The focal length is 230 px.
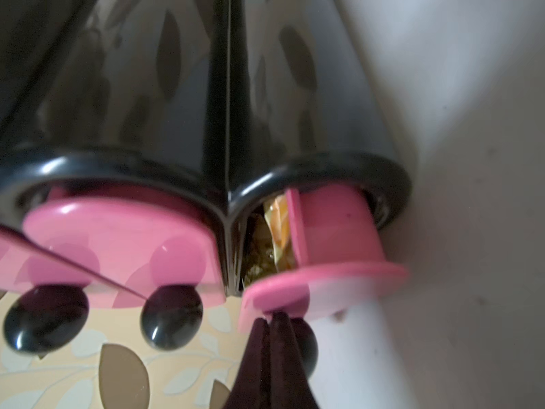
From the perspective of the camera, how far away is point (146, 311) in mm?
104

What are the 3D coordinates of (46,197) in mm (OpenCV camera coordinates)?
(-56, -2, 55)

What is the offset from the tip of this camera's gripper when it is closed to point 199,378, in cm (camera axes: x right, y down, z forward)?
(-14.7, 28.1, 37.0)

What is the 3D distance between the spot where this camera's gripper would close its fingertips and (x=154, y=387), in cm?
50.4

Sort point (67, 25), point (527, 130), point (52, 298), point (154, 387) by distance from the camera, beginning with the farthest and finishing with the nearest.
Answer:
point (154, 387) → point (52, 298) → point (67, 25) → point (527, 130)

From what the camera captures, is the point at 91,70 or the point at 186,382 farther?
the point at 186,382

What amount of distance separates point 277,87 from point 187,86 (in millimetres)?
27

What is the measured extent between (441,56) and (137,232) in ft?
0.308

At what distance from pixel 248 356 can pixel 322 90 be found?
0.081 m

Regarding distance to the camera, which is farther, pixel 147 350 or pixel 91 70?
pixel 147 350

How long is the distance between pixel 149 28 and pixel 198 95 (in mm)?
26

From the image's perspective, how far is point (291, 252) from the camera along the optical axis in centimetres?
6.8

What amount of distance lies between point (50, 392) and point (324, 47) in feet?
2.176

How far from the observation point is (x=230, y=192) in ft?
0.205

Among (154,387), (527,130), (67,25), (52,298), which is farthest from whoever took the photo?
(154,387)

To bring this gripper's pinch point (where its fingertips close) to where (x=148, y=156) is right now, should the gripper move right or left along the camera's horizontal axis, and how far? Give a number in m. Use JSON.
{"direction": "left", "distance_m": 0.028}

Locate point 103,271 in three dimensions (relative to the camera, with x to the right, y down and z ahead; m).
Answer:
(-0.067, 0.025, 0.089)

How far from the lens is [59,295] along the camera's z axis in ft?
0.328

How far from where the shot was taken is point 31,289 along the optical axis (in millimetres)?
104

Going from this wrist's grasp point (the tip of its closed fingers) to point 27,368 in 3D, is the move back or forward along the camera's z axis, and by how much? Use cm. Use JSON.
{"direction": "forward", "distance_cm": 33.1}

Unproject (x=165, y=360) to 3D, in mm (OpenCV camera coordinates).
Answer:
(-219, 297, 467)

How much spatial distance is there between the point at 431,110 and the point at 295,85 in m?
0.039

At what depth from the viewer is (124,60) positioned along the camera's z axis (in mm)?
63

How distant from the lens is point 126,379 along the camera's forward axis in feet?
1.455

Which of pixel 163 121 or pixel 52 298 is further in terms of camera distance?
pixel 52 298

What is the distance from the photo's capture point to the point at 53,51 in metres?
0.064

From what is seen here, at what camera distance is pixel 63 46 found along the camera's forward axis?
64 mm
